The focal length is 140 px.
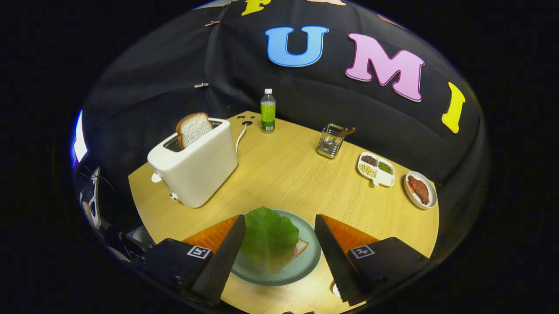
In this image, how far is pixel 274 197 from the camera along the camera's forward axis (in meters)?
0.347

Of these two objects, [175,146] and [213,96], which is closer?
[175,146]

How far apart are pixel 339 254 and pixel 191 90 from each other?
104.5cm

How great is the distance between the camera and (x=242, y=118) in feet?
2.380

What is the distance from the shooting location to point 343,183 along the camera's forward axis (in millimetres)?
398

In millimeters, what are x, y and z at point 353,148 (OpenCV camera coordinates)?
(301, -72, 560)

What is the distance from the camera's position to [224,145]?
1.037 ft

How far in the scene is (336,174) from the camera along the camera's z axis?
0.430 m

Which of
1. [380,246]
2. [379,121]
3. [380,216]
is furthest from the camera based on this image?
[379,121]

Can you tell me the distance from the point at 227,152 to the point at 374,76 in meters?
0.629

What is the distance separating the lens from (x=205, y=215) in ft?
0.924

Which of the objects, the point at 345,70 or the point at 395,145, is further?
the point at 395,145

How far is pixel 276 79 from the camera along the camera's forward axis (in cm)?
60.9

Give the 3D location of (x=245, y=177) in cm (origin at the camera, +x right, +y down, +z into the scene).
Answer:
(-10.7, 4.8, 39.0)

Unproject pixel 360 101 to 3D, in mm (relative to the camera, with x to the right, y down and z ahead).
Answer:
(325, -301, 495)

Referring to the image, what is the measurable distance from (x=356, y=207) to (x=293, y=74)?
2.210 ft

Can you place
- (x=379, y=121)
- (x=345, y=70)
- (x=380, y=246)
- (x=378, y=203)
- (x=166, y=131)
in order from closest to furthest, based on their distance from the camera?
(x=380, y=246) < (x=378, y=203) < (x=345, y=70) < (x=379, y=121) < (x=166, y=131)

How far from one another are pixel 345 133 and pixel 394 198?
289 mm

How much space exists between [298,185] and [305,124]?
448mm

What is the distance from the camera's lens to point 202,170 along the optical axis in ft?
0.892

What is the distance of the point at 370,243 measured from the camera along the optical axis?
0.075m

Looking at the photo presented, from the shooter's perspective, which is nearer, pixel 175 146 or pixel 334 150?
pixel 175 146

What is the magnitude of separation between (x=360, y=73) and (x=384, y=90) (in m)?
0.128
